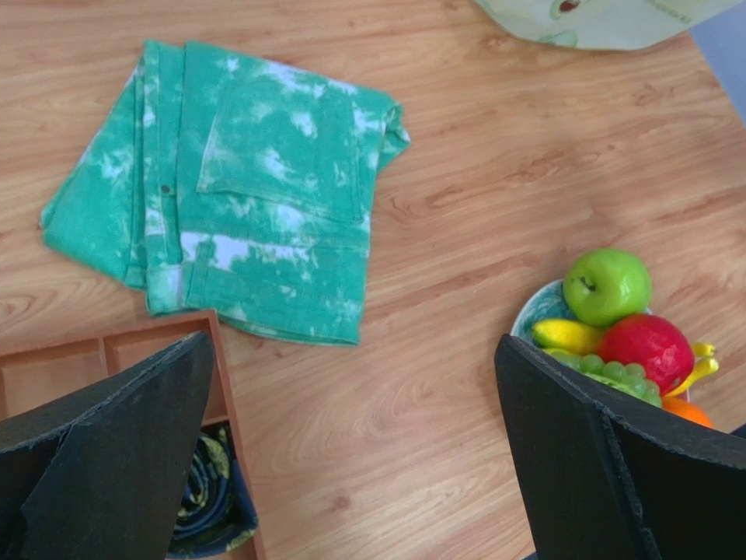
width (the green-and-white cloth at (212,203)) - 27.3cm.
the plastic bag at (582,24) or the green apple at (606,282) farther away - The plastic bag.
